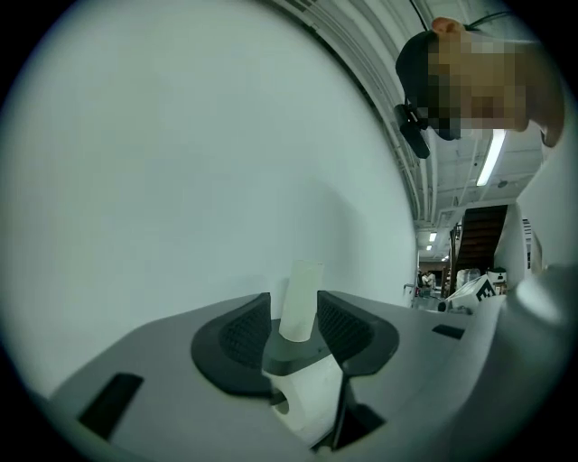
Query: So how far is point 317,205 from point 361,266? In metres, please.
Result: About 0.275 metres.
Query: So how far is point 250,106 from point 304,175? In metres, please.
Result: About 0.157 metres.
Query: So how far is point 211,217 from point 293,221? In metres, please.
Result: About 0.126 metres.
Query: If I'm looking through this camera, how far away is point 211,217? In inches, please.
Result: About 5.8 inches.
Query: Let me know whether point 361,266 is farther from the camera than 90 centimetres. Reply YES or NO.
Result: NO.
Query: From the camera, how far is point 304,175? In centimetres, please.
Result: About 25.1 centimetres.
